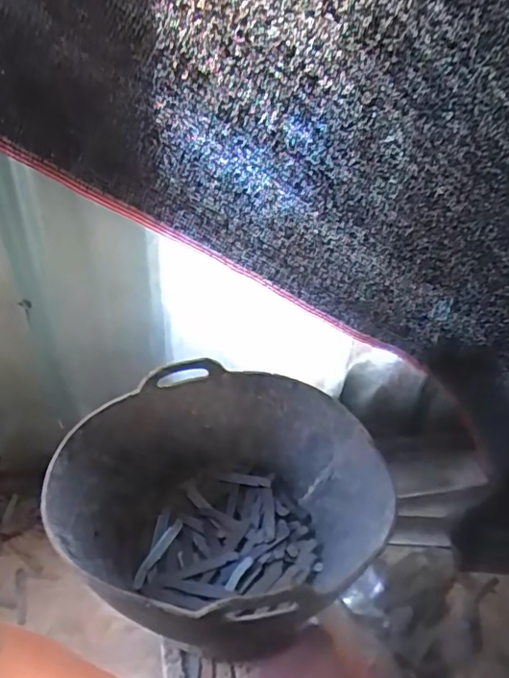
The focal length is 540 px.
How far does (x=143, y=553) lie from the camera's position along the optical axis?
2.605 feet

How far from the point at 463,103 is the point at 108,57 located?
0.50m

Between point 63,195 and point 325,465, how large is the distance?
56.8cm

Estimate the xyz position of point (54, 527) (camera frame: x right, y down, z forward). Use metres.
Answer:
(-0.239, 0.225, 0.644)

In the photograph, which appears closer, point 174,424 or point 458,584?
point 174,424

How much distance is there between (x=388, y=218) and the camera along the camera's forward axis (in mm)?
870

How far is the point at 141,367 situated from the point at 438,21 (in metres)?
0.74

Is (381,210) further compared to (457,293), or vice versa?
(457,293)

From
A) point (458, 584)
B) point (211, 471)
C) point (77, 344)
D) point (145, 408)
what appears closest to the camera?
point (145, 408)

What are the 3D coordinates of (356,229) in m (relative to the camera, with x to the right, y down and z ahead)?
(0.164, -0.176, 0.863)

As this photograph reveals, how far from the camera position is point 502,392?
121.9 centimetres

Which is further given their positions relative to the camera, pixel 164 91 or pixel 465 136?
pixel 465 136

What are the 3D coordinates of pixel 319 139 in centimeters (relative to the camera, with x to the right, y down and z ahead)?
(8.9, -27.4, 74.3)

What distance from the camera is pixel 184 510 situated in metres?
0.87

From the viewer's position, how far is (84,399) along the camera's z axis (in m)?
1.11

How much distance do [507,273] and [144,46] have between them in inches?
31.36

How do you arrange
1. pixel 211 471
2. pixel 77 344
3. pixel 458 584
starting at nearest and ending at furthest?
pixel 211 471 < pixel 77 344 < pixel 458 584

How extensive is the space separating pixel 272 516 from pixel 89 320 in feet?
1.58

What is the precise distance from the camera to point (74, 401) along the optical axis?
3.685 feet

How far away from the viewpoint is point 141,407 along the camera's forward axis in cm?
80.8

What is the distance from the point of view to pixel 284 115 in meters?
0.70

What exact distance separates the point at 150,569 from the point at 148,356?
39.4 centimetres

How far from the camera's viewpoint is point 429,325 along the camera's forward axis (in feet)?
3.62
